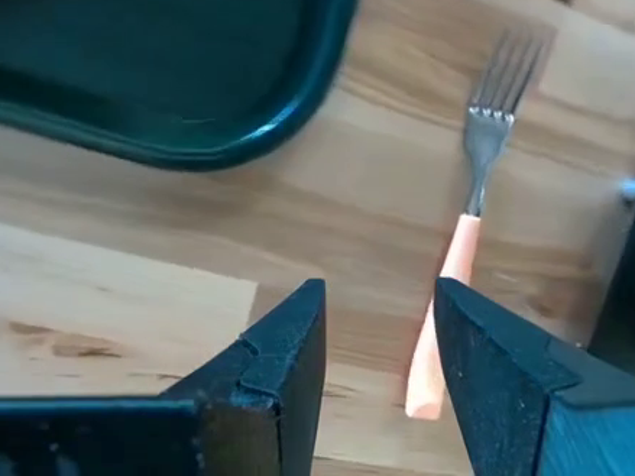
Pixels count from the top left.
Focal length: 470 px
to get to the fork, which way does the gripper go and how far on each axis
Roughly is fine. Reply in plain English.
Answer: 7 cm right, 3 cm up and 15 cm forward.
